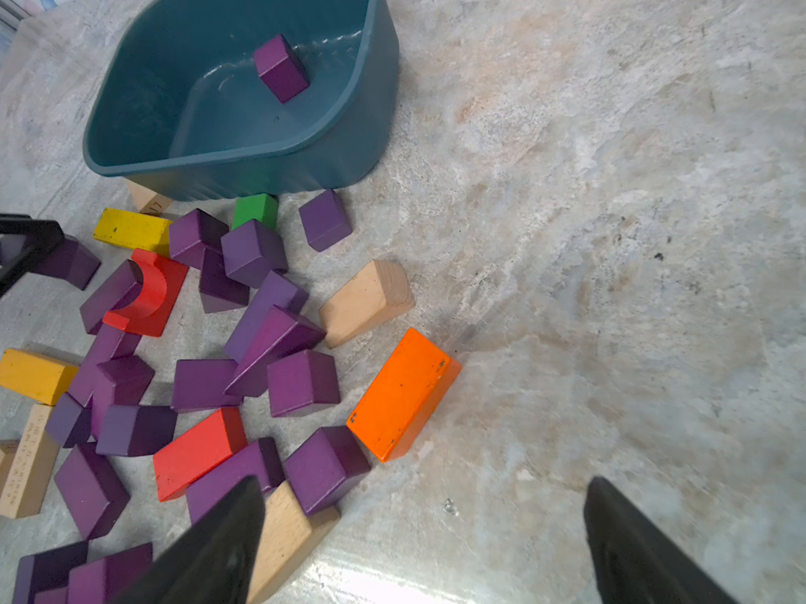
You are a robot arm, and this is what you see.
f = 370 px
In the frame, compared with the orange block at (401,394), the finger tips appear lower.
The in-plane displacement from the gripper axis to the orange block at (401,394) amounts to 19mm left and 56mm down.
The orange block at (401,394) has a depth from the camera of 209mm.
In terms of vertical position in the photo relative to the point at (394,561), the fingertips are further up.
